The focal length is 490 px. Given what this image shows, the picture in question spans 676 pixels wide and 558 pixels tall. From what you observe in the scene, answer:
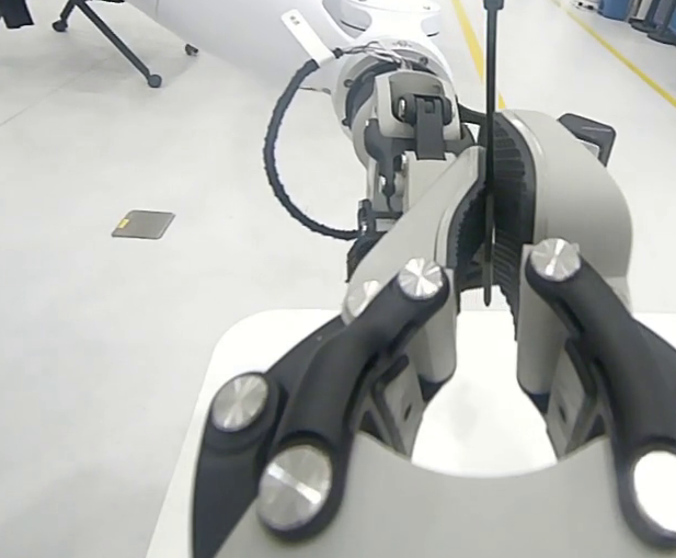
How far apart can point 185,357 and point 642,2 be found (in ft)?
16.763

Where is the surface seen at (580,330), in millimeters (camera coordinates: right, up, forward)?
(37, -9, 73)

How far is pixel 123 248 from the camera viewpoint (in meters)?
1.603

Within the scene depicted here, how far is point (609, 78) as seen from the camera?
3.004 m

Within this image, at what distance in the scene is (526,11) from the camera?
403.2 centimetres

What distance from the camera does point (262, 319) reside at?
1.781 ft

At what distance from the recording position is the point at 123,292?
4.888 ft

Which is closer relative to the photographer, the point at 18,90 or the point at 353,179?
the point at 353,179

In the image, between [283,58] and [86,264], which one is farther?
[86,264]

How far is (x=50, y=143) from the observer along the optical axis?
195.7cm

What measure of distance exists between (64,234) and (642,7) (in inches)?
199.89

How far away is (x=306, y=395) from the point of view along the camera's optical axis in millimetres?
79

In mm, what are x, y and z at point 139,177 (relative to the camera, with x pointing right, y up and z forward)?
(-627, 363, 1842)

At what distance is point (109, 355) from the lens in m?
1.359

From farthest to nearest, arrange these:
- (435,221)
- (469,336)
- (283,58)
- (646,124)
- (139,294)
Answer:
(646,124) > (139,294) > (469,336) > (283,58) > (435,221)

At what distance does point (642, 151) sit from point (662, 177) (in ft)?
0.810

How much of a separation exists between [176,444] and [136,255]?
1.907 feet

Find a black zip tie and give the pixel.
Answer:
(491, 75)
